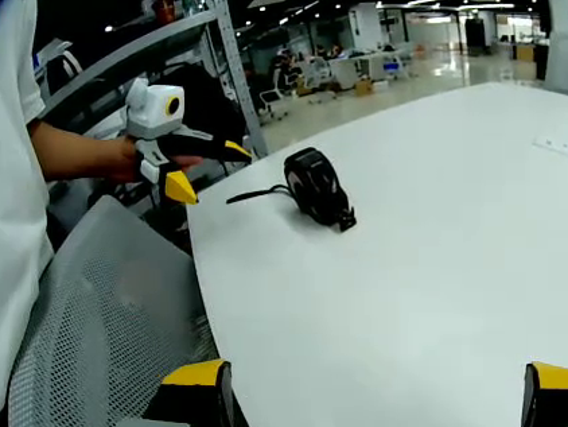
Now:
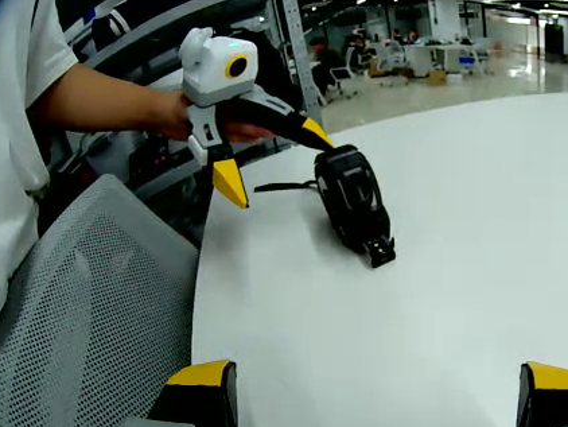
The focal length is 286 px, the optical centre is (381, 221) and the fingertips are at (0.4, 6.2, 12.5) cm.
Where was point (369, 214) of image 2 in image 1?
[331, 196]
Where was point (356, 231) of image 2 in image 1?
[324, 208]
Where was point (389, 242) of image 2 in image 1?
[349, 211]
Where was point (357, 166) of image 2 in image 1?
[319, 160]
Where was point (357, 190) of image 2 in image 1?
[322, 176]
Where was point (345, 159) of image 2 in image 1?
[308, 157]
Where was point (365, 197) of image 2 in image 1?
[328, 180]
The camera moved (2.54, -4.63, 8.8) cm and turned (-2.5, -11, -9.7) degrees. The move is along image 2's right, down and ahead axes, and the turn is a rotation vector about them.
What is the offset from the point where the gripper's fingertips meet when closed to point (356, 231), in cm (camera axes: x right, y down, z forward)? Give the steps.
Same point in image 1: (324, 208)
Lens distortion: small
Without the rotation = (324, 208) rotated by (2.5, 11, 9.7) degrees = (383, 191)
Shift in y = 191 - 231 = -40 px
Pixels from centre = 191 - 221 = -30 px
Depth = (focal length * move down - pixels from centre * move ahead) / shift = (286 * (-4.63) - (-30) * 8.8) / (-40) = (-1324.18 - (-264)) / (-40) = -1060.18 / (-40) = 26.5 cm
Right of the camera = (x - centre x) * depth / focal length = (356 - 381) * 26.5 / 286 = -2.3 cm
Down from the camera = (y - centre y) * depth / focal length = (231 - 221) * 26.5 / 286 = 0.9 cm
Offset = (right, down, depth) - fingertips = (-2.3, 0.9, 26.5) - (0.4, 6.2, 12.5) = (-2.7, -5.3, 14.0) cm
Between the fingers? no
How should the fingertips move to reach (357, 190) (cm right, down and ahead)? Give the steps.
Same point in image 1: (322, 176)
Lens distortion: small
Without the rotation = (322, 176) rotated by (2.5, 11, 9.7) degrees = (387, 159)
Shift in y = 159 - 190 = -31 px
Pixels from centre = 159 - 221 = -62 px
Depth = (focal length * move down - pixels from centre * move ahead) / shift = (286 * (-4.63) - (-62) * 8.8) / (-31) = (-1324.18 - (-545.6)) / (-31) = -778.58 / (-31) = 25.1 cm
Right of the camera = (x - centre x) * depth / focal length = (357 - 381) * 25.1 / 286 = -2.1 cm
Down from the camera = (y - centre y) * depth / focal length = (190 - 221) * 25.1 / 286 = -2.7 cm
Offset = (right, down, depth) - fingertips = (-2.1, -2.7, 25.1) - (0.4, 6.2, 12.5) = (-2.5, -8.9, 12.6) cm
Between the fingers? no
